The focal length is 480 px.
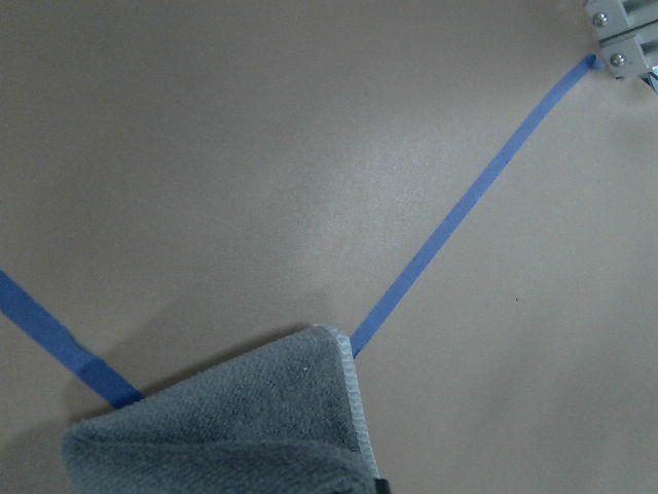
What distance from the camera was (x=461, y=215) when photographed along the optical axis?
0.282 m

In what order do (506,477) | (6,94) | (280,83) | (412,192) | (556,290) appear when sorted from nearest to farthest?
(6,94), (280,83), (412,192), (506,477), (556,290)

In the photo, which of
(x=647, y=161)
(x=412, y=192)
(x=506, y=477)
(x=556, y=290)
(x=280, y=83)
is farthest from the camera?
(x=647, y=161)

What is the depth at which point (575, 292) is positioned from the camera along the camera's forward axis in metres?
0.336

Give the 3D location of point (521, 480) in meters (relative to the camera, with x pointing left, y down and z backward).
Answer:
(-0.125, 0.149, -0.308)

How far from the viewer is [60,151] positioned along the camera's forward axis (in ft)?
0.591

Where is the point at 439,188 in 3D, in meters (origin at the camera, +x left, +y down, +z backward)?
(-0.063, -0.035, -0.274)

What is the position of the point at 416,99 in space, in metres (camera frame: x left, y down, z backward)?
(-0.049, -0.083, -0.266)

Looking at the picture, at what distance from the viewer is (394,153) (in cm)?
25.8

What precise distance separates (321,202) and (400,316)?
0.077 meters

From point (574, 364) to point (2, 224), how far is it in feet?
1.132

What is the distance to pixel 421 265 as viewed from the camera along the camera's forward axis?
10.52 inches

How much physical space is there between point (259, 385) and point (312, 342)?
31 mm

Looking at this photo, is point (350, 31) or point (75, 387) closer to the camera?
point (75, 387)

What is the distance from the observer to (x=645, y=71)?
0.336m

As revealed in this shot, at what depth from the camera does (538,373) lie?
1.037 ft

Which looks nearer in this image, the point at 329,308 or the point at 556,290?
the point at 329,308

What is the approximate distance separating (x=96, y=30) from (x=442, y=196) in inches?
7.41

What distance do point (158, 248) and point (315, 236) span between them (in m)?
0.074

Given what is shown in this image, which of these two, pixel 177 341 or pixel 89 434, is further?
pixel 177 341

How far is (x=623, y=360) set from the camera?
36.5 centimetres

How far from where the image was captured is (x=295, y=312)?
0.228 m

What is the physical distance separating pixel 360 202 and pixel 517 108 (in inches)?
5.42
